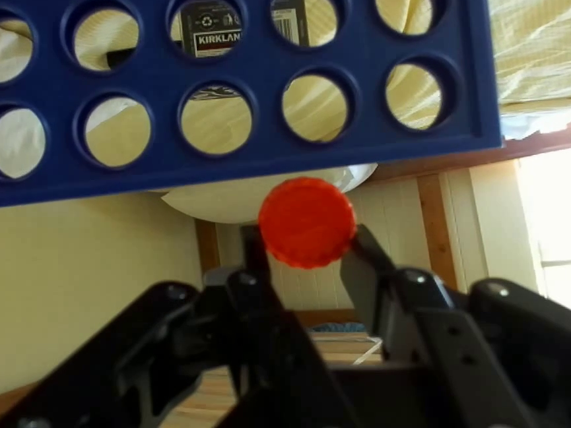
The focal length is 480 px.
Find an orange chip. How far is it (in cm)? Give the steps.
Pixel: (305, 217)
Edges: (263, 237), (351, 208)
Apparent span = √((351 - 263)² + (237 - 208)²) = 93 px
Real span ≈ 3.0 cm
Distance = focal length × real span / apparent span = 480 × 3.0 / 93 = 15.5 cm
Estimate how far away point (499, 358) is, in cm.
11.7
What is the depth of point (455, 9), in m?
0.159
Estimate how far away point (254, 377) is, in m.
0.097
